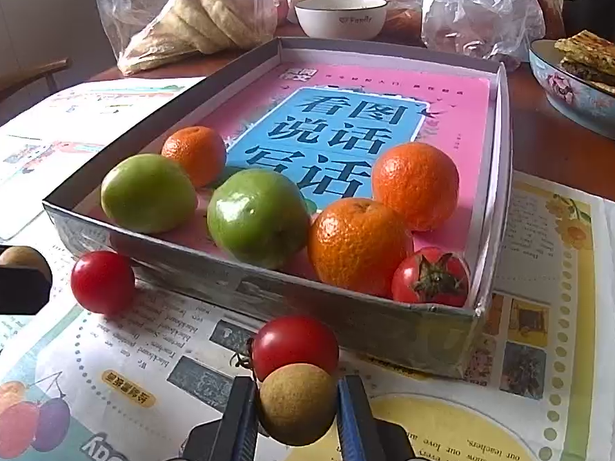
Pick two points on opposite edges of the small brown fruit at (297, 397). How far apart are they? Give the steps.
Physical span ≈ 2.3 cm
Edge pixels: (297, 363), (297, 445)
Span in pixels = 445 − 363 = 82 px
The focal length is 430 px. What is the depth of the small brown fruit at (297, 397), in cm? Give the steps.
Depth = focal length × physical span / span in pixels = 430 × 2.3 / 82 = 12.1 cm
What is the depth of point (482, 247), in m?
0.19
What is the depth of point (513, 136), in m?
0.29
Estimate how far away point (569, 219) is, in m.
0.22
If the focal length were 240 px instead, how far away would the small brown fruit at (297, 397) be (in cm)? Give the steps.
Depth = focal length × physical span / span in pixels = 240 × 2.3 / 82 = 6.7 cm
